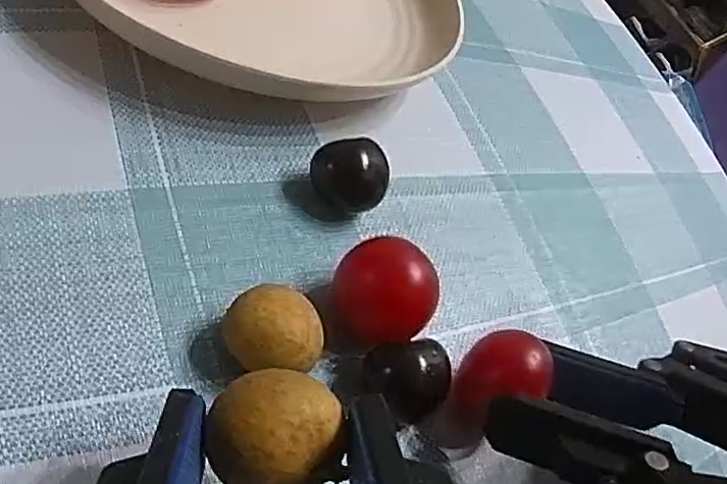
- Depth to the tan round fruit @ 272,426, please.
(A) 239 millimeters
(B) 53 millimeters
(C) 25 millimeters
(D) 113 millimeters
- (D)
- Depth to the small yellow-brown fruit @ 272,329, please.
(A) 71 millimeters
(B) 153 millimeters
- (B)
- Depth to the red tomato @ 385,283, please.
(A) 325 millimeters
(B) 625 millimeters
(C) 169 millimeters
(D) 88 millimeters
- (C)
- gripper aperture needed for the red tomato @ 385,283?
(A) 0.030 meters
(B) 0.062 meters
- (A)
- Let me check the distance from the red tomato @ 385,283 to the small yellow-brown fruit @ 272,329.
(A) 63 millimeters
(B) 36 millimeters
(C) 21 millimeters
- (B)
